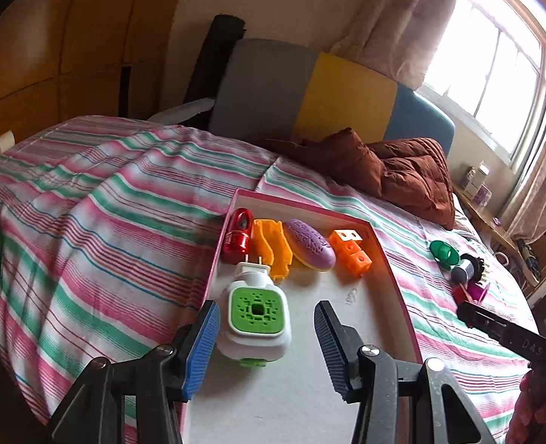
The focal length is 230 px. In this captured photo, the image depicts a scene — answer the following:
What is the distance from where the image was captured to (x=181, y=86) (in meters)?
1.15

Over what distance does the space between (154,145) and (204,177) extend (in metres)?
0.16

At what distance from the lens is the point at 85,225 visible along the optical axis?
201 millimetres

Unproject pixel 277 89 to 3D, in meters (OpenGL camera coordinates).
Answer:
(0.021, 0.568, -0.876)

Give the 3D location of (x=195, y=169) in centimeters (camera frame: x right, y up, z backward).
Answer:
(-12.4, 8.6, -35.6)

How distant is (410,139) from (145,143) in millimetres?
800

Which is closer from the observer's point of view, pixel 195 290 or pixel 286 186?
pixel 195 290

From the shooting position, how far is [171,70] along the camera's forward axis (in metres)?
1.09

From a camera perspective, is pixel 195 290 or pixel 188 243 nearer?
pixel 195 290

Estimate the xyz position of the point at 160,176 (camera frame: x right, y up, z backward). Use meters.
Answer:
(-0.171, 0.073, -0.320)

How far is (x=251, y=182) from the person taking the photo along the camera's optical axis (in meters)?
0.36

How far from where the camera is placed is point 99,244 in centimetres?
19.3

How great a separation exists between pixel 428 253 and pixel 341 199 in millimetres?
200

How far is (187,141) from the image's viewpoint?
0.43 m

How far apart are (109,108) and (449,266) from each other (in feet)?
4.44

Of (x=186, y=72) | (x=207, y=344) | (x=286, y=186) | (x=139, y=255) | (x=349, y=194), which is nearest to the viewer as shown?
(x=207, y=344)

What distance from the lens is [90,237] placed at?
0.19 metres

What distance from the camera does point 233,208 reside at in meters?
0.27

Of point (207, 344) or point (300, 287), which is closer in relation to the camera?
point (207, 344)

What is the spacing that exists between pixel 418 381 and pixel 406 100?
112.4cm

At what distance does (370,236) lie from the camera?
28.9cm

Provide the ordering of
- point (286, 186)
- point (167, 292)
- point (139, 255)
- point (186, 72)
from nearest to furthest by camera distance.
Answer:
point (167, 292), point (139, 255), point (286, 186), point (186, 72)

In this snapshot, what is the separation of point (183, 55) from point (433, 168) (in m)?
1.38
